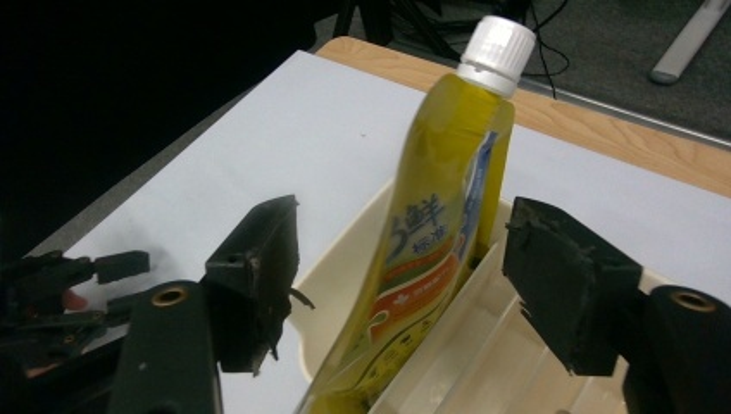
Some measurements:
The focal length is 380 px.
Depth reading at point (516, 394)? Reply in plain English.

Point (516, 394) sits 23.3 centimeters from the camera.

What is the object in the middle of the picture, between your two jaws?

A yellow pouch with a white cap

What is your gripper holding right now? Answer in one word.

Nothing

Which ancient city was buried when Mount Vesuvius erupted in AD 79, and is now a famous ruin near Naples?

The city was Pompeii.

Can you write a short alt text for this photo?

Open black gripper jaws on either side of a capped yellow pouch standing in a cream-coloured tray.

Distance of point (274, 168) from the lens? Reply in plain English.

By my estimate, point (274, 168) is 39.2 centimeters from the camera.

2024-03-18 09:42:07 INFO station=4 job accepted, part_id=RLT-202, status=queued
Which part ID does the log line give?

RLT-202

